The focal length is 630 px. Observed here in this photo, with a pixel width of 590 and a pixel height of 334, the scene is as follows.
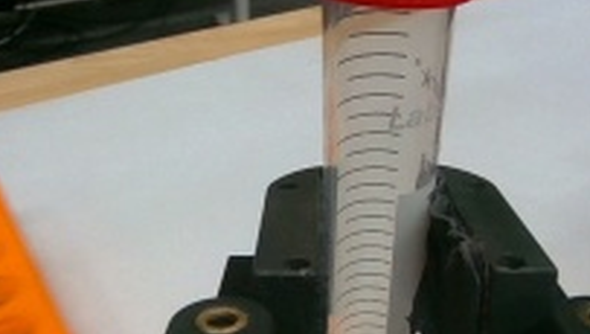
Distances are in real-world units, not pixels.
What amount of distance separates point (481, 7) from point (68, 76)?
14.79 inches

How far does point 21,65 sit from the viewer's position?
1826 millimetres

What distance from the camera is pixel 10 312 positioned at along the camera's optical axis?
0.701 feet

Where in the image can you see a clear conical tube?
[379,213]

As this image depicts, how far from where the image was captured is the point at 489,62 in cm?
50.2

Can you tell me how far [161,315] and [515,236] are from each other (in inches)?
8.78

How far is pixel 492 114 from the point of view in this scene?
1.420ft

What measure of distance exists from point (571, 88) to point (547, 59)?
0.162ft

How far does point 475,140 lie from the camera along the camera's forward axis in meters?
0.404

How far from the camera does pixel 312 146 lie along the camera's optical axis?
1.282 ft

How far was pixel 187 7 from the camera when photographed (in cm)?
222.0

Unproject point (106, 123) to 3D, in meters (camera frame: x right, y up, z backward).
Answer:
(-0.119, 0.027, -0.406)

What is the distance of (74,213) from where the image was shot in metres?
0.331

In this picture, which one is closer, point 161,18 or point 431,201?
point 431,201

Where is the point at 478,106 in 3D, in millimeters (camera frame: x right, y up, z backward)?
(129, 43, -442)

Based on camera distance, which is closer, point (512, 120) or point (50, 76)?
point (512, 120)

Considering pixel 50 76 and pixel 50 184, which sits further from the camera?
pixel 50 76

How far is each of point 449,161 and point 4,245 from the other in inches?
9.93
